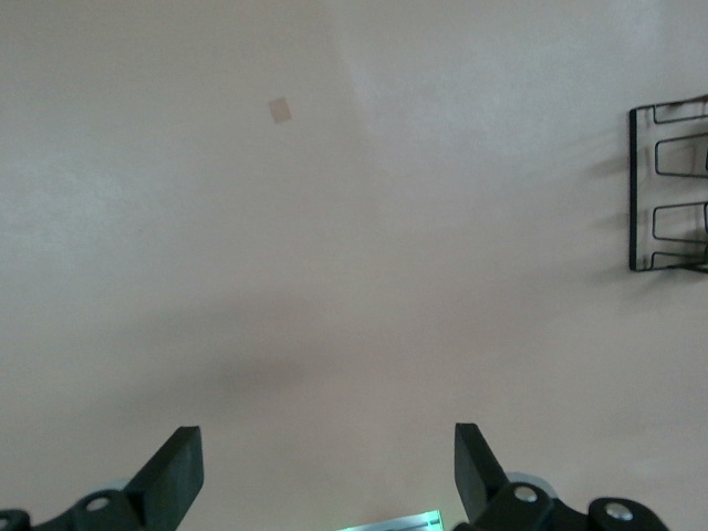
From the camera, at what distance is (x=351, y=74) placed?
1.832 ft

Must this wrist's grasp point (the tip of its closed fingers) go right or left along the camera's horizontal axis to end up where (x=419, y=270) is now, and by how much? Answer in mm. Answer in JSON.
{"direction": "right", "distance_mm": 98}

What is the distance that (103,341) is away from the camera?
615mm

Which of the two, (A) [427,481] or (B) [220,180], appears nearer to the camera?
(B) [220,180]

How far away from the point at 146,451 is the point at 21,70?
1.819ft

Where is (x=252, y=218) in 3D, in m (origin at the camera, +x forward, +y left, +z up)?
(0.589, 0.144, 0.071)

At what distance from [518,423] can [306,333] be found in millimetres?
352

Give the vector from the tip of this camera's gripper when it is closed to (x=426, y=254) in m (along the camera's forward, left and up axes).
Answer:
(0.440, -0.107, 0.084)

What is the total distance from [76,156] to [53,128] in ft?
0.144

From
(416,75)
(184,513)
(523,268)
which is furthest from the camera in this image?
(523,268)

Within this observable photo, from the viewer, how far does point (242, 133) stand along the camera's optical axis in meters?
0.568

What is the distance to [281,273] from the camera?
604mm

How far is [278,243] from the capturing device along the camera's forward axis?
0.596 meters

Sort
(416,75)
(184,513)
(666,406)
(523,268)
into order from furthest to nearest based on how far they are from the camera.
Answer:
1. (666,406)
2. (523,268)
3. (416,75)
4. (184,513)

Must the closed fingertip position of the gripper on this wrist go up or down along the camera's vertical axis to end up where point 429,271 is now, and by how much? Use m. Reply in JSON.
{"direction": "up", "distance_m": 0.060}

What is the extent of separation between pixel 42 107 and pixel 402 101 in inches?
18.56

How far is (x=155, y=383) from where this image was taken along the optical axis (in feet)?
2.062

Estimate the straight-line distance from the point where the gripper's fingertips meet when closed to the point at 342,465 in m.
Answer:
0.550

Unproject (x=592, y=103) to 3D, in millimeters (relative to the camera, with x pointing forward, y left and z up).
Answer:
(572, -316, 225)

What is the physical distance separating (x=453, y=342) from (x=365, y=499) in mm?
289

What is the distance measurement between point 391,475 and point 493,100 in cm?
56.9

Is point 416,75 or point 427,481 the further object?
point 427,481

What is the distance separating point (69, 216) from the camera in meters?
0.582

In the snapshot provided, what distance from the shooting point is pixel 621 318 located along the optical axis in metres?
0.627

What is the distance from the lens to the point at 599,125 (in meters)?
0.577

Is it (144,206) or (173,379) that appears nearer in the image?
(144,206)

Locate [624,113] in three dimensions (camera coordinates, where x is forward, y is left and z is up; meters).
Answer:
(0.575, -0.361, 0.212)
